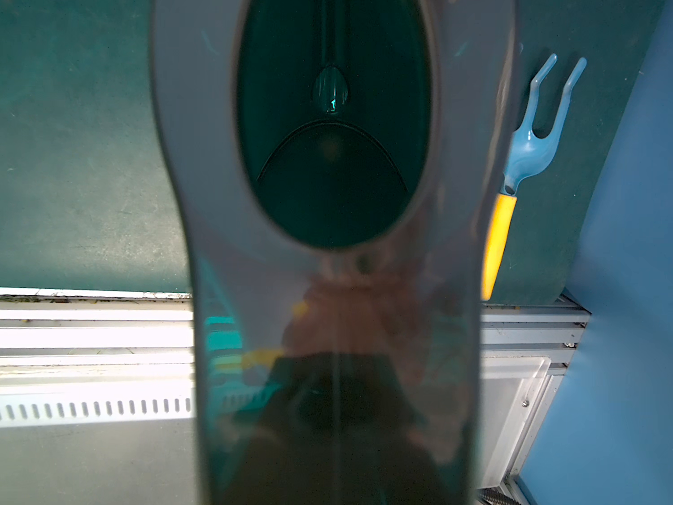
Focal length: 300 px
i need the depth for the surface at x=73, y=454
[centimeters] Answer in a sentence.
In this image, the depth of the surface at x=73, y=454 is roughly 33.0 centimeters.

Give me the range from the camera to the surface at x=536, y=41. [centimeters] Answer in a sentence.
The surface at x=536, y=41 sits 27.8 centimeters from the camera.

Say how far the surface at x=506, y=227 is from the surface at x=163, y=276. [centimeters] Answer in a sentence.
The straight-line distance between the surface at x=506, y=227 and the surface at x=163, y=276 is 34.4 centimeters.

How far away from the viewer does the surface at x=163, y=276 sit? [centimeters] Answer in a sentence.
Measured from the camera, the surface at x=163, y=276 is 28.1 centimeters away.

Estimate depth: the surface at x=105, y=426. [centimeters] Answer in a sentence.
In camera coordinates, the surface at x=105, y=426 has a depth of 32.7 centimeters.

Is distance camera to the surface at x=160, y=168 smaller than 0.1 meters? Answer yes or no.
No

